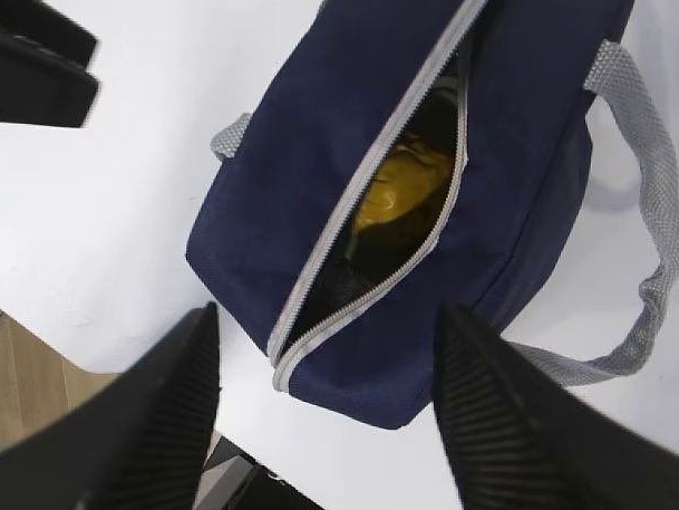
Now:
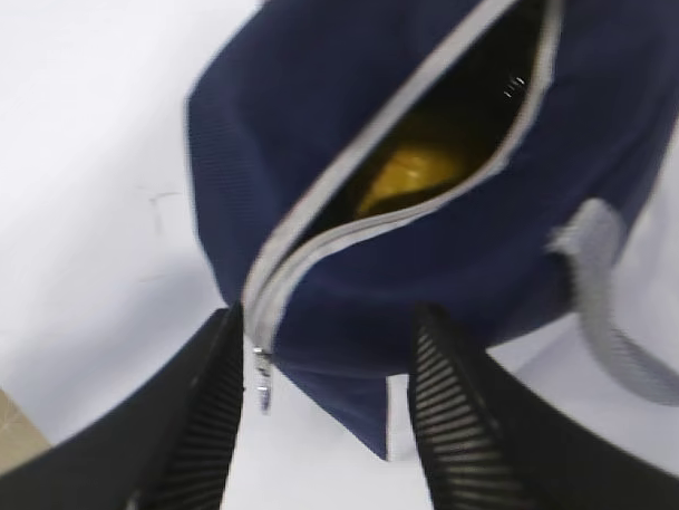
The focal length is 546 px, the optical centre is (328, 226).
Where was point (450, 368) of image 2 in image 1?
on the gripper
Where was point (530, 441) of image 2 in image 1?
on the gripper
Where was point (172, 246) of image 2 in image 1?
hidden
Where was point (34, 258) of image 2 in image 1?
[131, 285]
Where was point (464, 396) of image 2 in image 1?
on the gripper
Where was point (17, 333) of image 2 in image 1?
[140, 344]
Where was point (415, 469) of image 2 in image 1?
hidden
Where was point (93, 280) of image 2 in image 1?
[178, 294]
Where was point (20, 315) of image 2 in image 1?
[137, 330]
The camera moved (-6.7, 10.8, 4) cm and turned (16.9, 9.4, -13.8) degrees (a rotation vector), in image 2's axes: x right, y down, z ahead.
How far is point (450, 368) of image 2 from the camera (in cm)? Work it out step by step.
Match in image 1: it moves with the camera, so can't triangulate
Depth by eye ≈ 9.0 cm
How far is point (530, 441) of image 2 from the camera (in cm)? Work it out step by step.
Match in image 1: it moves with the camera, so can't triangulate
Depth by eye ≈ 7.0 cm
